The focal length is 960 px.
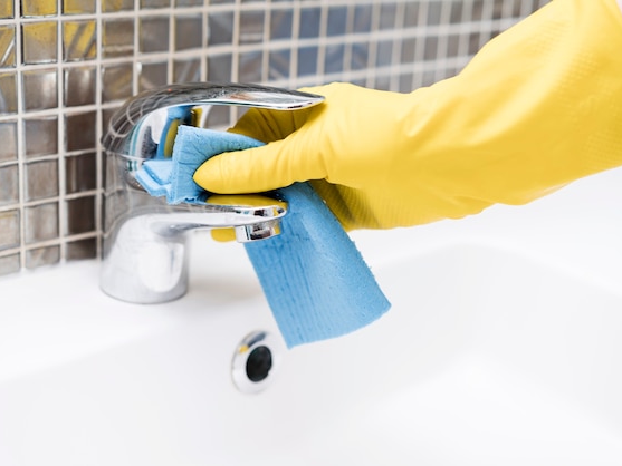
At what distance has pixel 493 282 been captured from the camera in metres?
0.82

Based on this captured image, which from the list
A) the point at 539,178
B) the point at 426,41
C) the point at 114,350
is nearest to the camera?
the point at 539,178

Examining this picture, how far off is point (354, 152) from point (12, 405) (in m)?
0.25

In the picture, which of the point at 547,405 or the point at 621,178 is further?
the point at 621,178

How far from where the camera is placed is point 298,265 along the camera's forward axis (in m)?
0.61

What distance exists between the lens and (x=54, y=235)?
691mm

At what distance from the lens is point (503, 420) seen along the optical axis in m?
0.76

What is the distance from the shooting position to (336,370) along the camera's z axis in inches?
29.1

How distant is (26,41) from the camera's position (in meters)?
0.62

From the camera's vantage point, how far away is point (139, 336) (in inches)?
24.8

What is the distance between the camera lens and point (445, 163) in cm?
52

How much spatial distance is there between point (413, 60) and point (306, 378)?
340mm

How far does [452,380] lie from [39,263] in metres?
0.35

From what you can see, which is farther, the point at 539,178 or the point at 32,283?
the point at 32,283

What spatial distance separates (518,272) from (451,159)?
32cm

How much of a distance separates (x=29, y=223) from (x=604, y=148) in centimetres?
39

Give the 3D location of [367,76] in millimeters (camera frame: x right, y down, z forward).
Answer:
(51, -141, 864)

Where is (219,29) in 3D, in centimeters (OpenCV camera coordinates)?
(-7, -15, 73)

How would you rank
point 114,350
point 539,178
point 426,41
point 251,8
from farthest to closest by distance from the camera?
1. point 426,41
2. point 251,8
3. point 114,350
4. point 539,178

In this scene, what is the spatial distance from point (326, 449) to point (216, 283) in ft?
0.49

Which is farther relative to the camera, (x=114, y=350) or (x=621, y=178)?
(x=621, y=178)

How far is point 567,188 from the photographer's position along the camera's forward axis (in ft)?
3.15

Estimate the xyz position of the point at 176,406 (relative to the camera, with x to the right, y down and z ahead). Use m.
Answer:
(-0.09, 0.12, 0.65)
